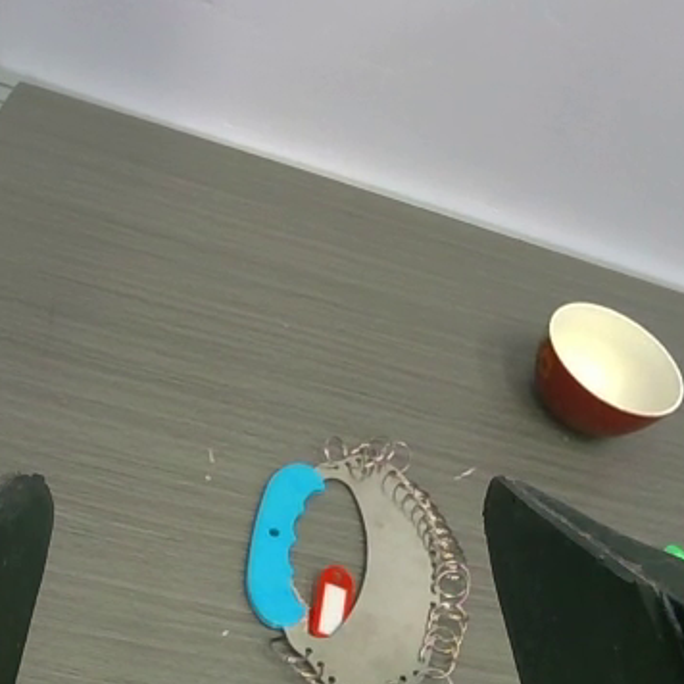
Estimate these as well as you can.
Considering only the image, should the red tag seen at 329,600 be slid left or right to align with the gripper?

left

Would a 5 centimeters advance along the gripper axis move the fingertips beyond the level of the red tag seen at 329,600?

no

